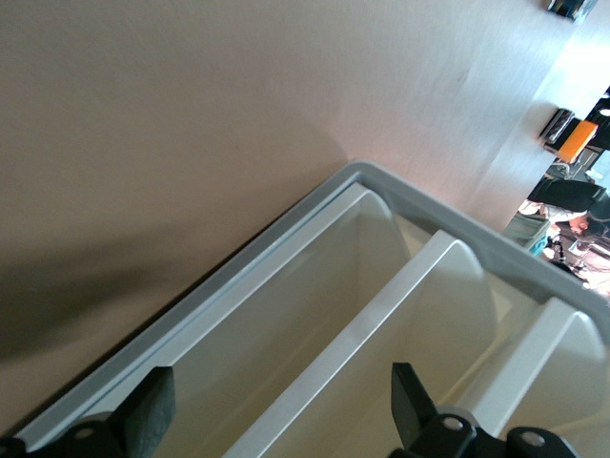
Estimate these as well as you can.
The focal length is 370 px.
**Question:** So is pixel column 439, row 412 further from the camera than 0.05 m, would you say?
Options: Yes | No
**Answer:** Yes

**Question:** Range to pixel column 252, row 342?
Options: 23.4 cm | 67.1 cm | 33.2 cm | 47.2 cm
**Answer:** 23.4 cm

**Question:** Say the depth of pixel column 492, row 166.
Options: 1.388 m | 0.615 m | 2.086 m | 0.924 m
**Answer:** 0.615 m

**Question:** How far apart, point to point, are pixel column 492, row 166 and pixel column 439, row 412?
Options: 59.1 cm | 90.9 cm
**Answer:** 59.1 cm

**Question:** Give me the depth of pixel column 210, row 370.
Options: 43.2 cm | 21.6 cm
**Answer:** 21.6 cm

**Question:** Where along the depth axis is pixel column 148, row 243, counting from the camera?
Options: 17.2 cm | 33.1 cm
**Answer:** 17.2 cm

